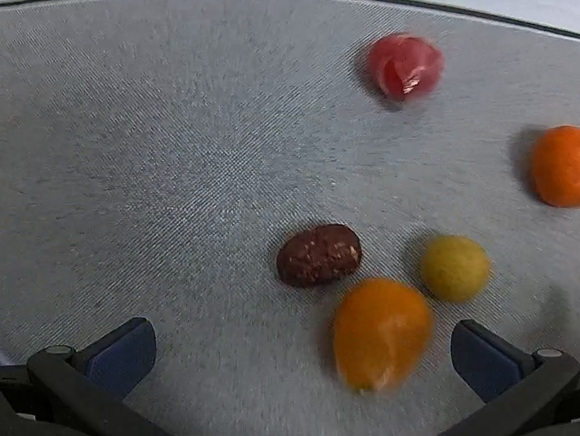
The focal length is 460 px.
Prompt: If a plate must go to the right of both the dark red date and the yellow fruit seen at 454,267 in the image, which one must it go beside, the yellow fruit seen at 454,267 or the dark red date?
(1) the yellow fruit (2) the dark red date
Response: 1

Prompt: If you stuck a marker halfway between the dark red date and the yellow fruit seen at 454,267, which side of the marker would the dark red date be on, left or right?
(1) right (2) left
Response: 2

